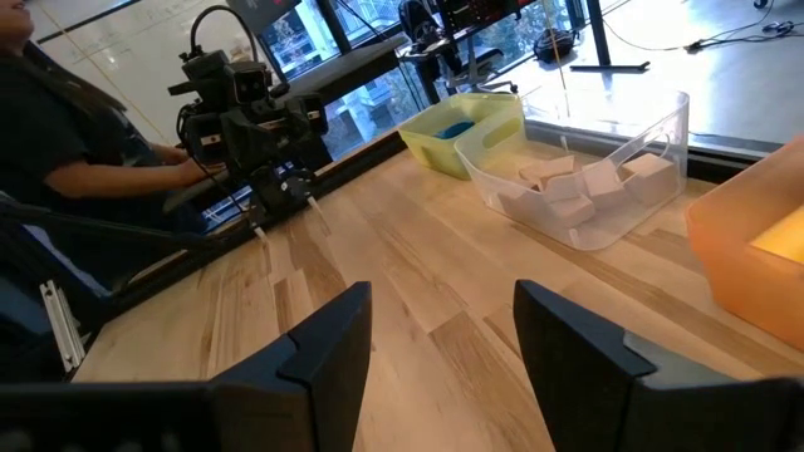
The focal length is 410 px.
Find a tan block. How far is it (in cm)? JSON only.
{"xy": [604, 186], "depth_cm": 31.5}
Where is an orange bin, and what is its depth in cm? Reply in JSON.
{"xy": [749, 211], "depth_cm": 26.0}
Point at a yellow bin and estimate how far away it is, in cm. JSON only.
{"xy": [472, 107], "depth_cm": 66.9}
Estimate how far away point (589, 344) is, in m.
0.069
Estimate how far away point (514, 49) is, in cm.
364.1
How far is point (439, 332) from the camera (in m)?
0.346
